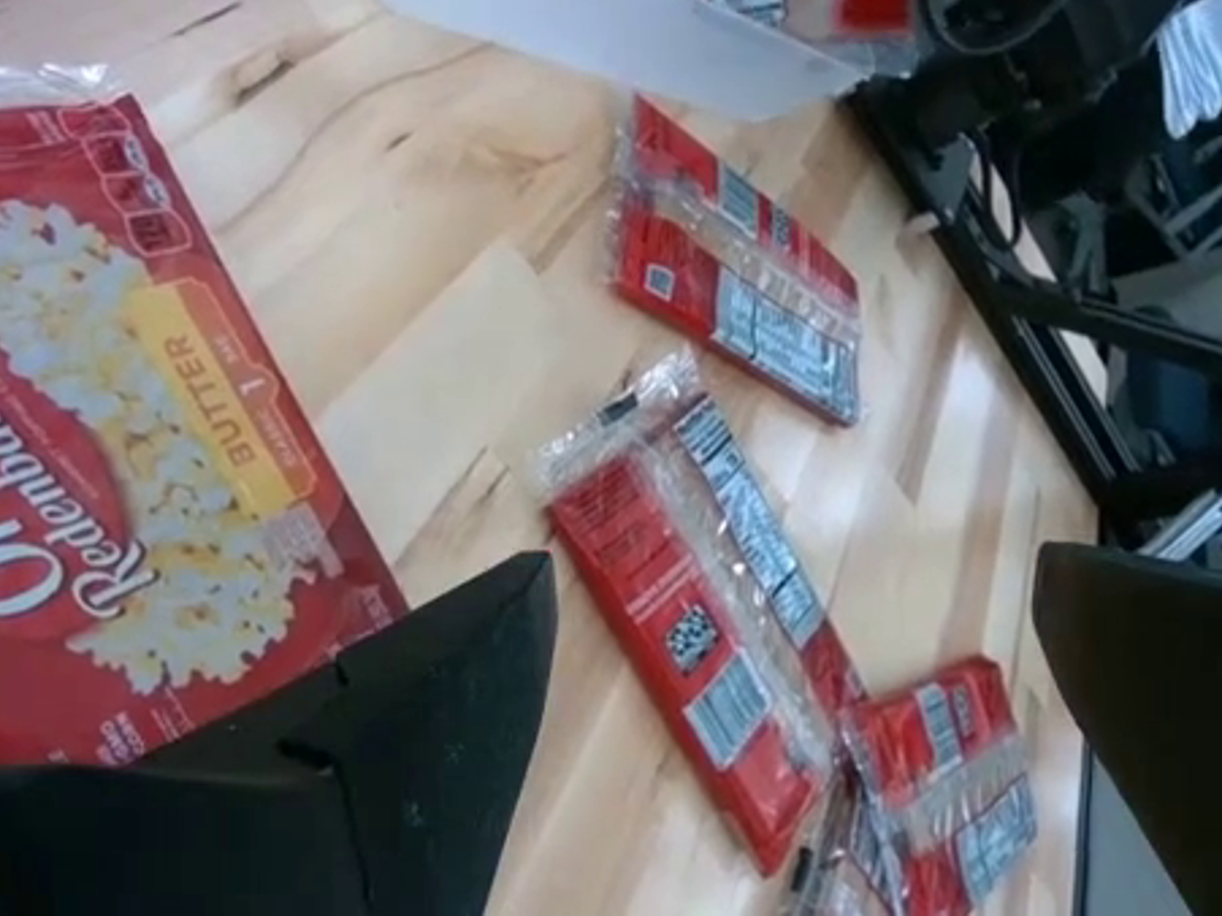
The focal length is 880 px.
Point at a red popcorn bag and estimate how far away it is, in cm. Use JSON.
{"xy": [665, 521], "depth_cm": 33.9}
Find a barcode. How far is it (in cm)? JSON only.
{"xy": [724, 714], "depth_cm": 33.1}
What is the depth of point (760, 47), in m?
0.414
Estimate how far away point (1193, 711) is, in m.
0.076
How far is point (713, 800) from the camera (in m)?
0.333
